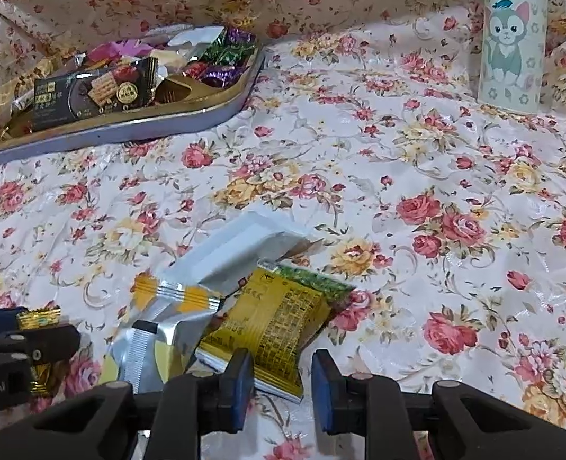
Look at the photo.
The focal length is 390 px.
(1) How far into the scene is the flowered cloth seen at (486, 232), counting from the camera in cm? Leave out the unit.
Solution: 22.0
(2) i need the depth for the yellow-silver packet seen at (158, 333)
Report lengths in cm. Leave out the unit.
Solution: 17.0
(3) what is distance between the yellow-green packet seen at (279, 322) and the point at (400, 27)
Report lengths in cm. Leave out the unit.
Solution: 37.3
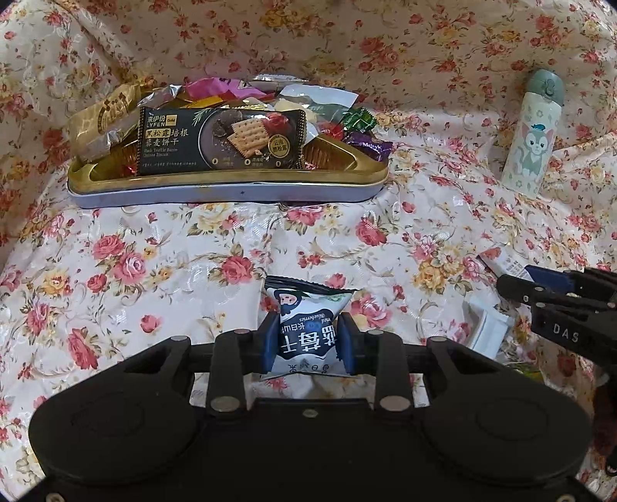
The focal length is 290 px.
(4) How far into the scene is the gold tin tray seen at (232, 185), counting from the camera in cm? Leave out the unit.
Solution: 20.9
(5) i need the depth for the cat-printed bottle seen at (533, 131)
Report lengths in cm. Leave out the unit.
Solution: 28.2
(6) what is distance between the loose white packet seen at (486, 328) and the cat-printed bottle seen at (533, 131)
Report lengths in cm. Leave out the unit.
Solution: 31.2
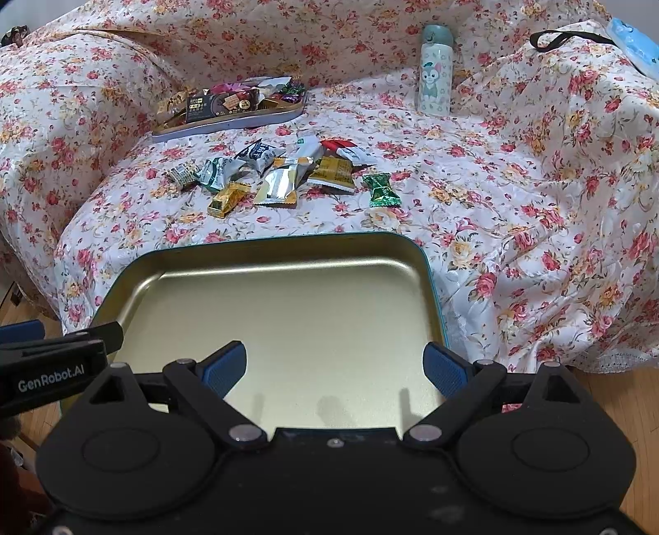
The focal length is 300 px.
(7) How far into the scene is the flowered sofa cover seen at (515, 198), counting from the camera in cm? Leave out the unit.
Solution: 34.1
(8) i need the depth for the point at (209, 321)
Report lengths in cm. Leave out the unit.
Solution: 26.2
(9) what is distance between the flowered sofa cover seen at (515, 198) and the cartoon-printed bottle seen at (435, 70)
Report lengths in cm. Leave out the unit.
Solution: 31.7
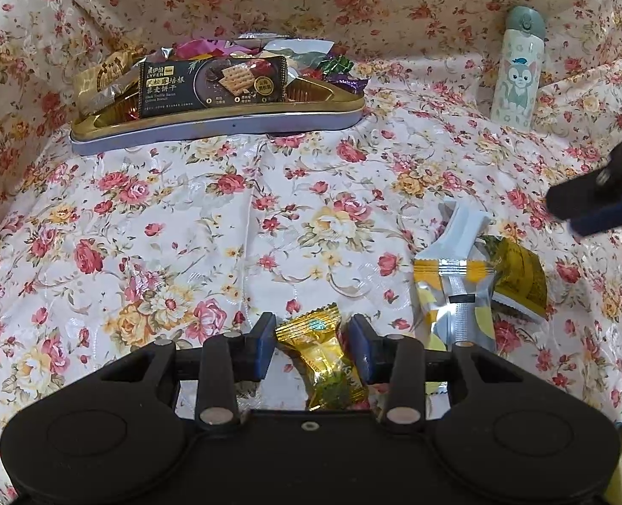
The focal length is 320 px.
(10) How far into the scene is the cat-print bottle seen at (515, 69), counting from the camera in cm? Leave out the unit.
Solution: 31.7
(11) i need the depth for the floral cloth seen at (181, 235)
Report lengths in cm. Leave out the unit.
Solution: 20.0
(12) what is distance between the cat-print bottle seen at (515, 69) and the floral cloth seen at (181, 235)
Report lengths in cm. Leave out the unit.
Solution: 45.7
